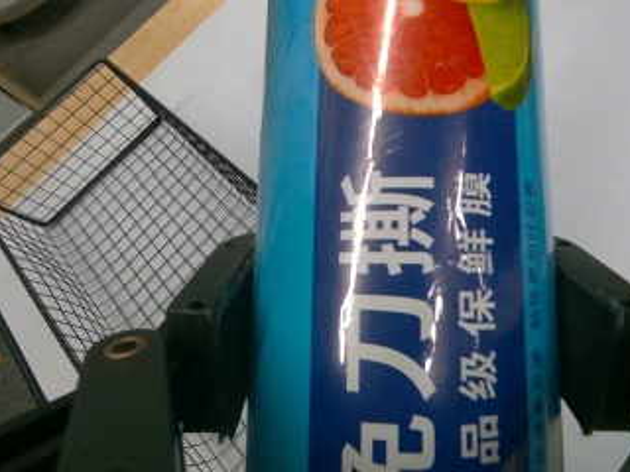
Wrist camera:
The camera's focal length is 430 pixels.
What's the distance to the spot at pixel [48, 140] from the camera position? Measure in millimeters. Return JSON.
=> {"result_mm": 438}
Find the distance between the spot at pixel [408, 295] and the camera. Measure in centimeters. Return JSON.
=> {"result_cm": 6.4}
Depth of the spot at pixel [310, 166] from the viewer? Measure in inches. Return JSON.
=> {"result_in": 2.8}
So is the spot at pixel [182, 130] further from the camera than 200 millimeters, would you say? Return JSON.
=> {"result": true}
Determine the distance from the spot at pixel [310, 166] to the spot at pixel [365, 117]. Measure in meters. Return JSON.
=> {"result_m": 0.012}
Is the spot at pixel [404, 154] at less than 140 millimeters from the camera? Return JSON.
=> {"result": true}
